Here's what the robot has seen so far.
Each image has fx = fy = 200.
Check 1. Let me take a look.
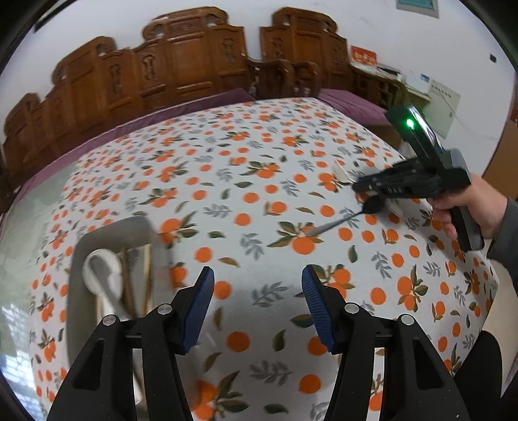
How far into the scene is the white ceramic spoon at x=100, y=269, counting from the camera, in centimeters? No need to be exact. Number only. 18
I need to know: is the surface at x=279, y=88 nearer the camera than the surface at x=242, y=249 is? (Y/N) N
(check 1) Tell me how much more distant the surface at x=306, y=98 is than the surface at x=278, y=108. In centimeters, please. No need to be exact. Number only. 9
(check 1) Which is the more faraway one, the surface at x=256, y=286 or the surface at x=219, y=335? surface at x=256, y=286
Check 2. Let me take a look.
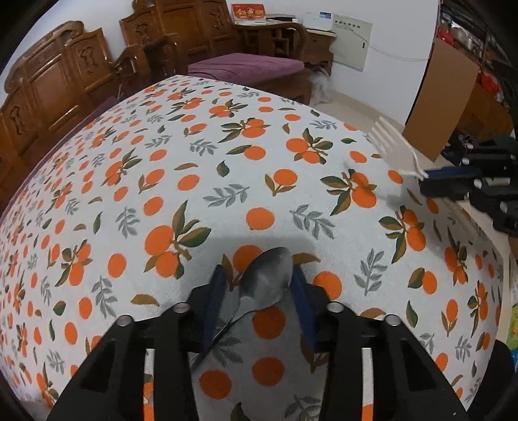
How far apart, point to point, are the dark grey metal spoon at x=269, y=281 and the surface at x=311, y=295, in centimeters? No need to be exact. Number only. 3
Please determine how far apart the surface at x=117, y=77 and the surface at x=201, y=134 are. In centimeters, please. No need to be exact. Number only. 95
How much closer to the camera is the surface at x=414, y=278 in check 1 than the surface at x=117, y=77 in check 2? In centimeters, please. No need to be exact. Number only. 41
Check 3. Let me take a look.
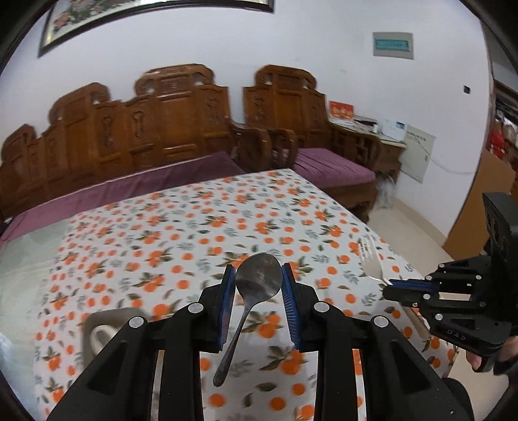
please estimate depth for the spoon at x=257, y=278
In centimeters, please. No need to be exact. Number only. 12
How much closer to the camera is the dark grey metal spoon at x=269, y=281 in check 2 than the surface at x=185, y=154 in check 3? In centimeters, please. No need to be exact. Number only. 102
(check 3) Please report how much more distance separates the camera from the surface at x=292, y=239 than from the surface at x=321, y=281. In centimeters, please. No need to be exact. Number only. 9
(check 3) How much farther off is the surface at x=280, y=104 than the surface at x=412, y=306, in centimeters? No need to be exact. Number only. 113
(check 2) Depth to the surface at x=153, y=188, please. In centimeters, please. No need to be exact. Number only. 17
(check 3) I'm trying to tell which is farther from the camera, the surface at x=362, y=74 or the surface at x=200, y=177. surface at x=362, y=74
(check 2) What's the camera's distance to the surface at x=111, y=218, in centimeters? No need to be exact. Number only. 15
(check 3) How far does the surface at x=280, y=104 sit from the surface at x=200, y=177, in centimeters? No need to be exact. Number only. 82
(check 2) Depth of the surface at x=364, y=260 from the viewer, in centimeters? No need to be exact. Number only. 13
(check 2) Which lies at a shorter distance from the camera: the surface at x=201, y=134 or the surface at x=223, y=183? surface at x=223, y=183
